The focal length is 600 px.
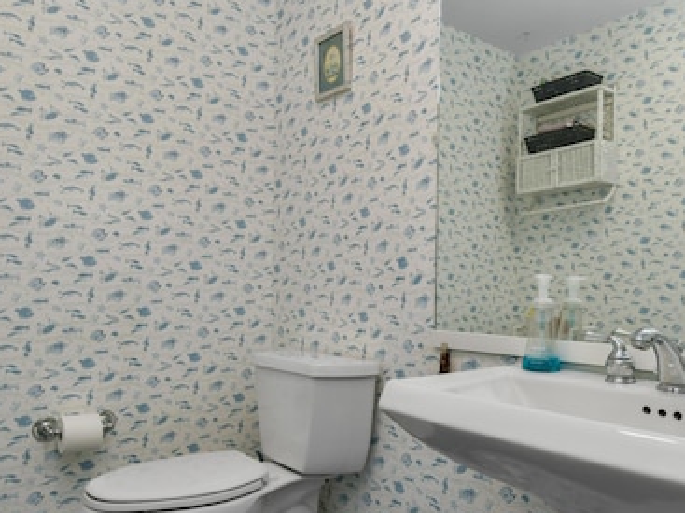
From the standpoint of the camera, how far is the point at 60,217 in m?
1.84

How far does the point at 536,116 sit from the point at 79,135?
1345 millimetres

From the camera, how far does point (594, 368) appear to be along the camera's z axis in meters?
1.19

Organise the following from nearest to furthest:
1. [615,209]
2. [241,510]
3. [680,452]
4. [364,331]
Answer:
[680,452]
[615,209]
[241,510]
[364,331]

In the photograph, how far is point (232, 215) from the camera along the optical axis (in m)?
2.16

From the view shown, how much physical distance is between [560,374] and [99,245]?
55.9 inches

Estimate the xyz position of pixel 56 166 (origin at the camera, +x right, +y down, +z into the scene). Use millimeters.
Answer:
(-851, -264, 1844)

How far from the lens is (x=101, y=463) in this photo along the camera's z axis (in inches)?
73.3

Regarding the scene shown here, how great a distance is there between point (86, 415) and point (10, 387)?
0.22 metres

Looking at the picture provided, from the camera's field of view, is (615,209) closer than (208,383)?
Yes

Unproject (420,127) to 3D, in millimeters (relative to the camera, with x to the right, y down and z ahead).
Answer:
(218, -351, 1660)

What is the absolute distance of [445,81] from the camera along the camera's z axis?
5.25ft

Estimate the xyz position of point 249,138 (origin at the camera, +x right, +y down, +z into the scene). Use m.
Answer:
(-0.34, -0.42, 2.22)

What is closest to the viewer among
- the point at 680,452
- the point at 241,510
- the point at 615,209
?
the point at 680,452

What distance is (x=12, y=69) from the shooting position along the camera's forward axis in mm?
1788

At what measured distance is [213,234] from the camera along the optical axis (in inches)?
83.2

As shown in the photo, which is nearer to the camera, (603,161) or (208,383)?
(603,161)

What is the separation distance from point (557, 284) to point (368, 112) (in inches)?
33.2

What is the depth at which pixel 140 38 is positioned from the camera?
2005 millimetres

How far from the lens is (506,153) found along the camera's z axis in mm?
1431

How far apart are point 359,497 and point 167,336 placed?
817 mm

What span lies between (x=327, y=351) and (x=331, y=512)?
522mm

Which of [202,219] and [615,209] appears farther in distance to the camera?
[202,219]
